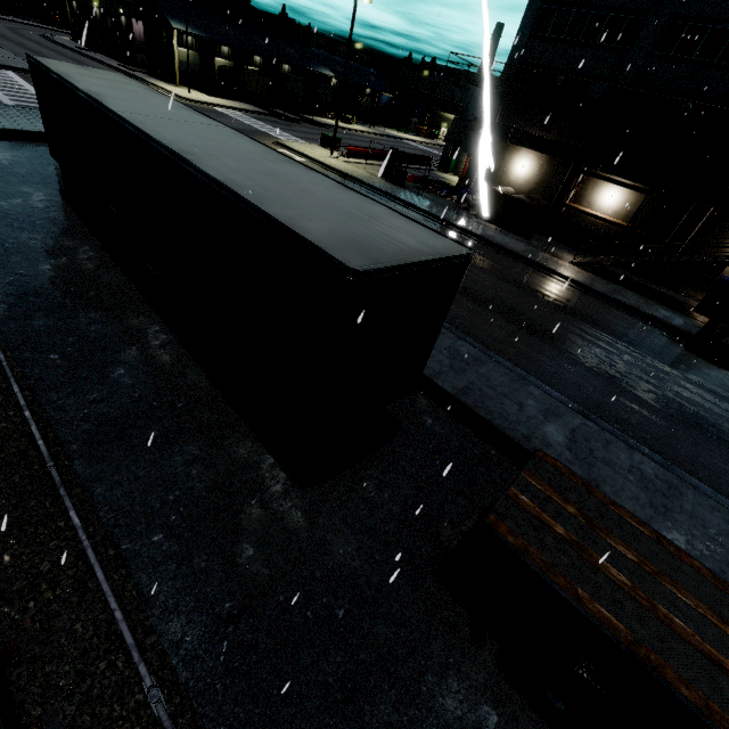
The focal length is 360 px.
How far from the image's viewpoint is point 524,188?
2922 cm

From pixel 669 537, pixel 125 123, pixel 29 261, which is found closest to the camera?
pixel 669 537

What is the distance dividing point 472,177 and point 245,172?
30.6 m

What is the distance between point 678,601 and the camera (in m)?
4.48

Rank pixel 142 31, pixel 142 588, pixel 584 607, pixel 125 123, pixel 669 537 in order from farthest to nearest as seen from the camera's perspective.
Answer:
pixel 142 31
pixel 125 123
pixel 669 537
pixel 142 588
pixel 584 607

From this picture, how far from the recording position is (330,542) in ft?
18.6

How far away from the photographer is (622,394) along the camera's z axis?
11094mm

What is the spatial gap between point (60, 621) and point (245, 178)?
6.27m

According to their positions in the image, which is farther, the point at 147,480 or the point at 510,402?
the point at 510,402

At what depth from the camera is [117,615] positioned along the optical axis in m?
2.47

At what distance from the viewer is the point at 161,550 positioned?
5.00 meters

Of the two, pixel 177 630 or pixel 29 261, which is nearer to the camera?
pixel 177 630

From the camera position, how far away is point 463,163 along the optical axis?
130 ft

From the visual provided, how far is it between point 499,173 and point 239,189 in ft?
102

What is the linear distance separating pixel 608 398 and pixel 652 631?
7.98 m

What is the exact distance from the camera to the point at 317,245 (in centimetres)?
429

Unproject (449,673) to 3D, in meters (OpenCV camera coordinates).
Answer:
(1.10, 4.00, 4.71)

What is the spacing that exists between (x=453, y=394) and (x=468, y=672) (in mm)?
5158

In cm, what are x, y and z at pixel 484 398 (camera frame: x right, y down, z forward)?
(291, 81, 883)

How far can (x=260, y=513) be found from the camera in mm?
5789

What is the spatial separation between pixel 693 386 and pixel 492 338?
24.5ft

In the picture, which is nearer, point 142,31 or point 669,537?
point 669,537

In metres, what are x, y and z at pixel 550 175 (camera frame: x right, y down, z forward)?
(14.18, -14.35, 27.75)
